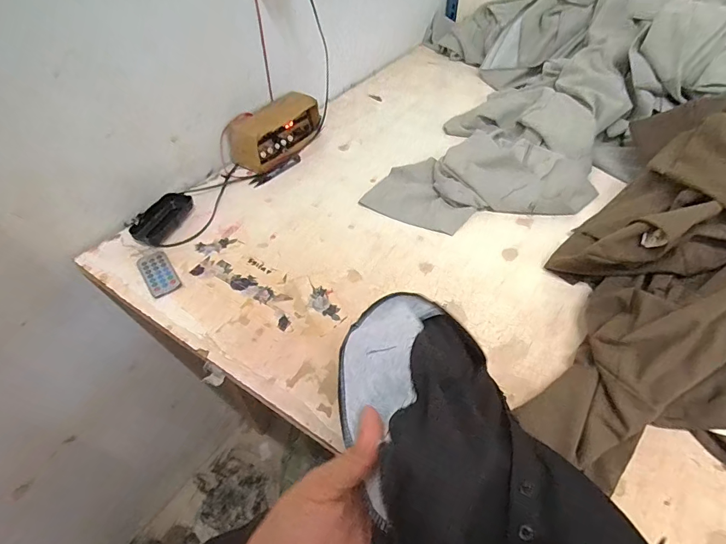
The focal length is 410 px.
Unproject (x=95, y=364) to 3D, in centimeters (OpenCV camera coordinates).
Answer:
(-49.6, 17.1, 75.5)

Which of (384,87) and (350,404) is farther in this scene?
(384,87)

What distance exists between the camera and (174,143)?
2.205 ft

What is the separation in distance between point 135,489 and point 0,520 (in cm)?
27.5

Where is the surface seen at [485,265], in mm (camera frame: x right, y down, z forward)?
(179, -9, 594)

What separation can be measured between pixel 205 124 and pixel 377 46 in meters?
0.549

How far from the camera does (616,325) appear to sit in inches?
17.45

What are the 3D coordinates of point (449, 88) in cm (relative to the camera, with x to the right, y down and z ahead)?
(20.8, -44.1, 97.8)

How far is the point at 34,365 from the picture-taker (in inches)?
26.64

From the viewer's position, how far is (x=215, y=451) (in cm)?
114.0

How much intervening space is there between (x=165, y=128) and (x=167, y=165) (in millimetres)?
65

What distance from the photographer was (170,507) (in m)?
1.070

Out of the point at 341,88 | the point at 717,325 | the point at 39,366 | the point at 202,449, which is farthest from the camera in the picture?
the point at 202,449

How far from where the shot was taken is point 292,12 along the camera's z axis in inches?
29.18

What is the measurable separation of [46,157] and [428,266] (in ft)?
1.795

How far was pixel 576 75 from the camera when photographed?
81.9 cm

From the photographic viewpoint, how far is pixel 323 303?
1.809ft

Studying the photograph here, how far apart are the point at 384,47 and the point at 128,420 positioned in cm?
107.2

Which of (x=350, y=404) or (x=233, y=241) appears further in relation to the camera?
(x=233, y=241)

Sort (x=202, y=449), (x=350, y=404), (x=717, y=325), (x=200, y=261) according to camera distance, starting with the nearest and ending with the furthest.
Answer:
(x=350, y=404) < (x=717, y=325) < (x=200, y=261) < (x=202, y=449)

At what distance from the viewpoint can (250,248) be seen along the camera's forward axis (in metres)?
0.621

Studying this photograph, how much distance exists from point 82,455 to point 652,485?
3.106 feet
